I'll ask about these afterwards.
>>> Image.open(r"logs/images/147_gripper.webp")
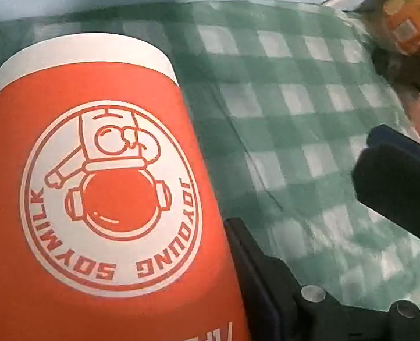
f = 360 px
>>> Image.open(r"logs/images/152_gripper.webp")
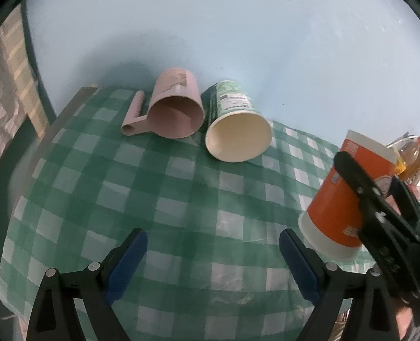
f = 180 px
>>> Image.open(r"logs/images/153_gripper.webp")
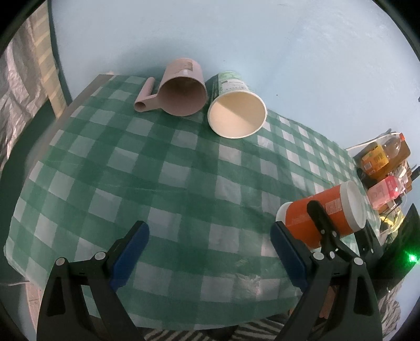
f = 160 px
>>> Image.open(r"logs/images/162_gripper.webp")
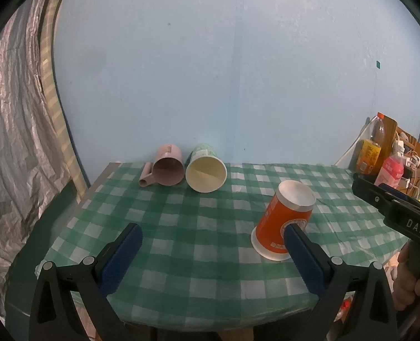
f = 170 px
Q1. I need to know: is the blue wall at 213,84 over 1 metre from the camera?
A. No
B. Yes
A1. A

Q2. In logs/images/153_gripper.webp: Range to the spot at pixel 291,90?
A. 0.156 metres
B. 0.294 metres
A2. B

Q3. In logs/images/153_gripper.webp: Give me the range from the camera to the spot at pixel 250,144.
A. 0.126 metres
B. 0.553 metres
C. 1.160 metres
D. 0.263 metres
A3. D

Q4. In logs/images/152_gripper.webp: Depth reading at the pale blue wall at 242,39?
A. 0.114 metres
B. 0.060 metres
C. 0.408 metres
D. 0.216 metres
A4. D

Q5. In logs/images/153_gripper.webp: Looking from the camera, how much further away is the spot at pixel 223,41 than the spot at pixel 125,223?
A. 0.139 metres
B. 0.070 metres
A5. B

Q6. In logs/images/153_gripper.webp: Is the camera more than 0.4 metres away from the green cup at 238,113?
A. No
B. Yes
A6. A

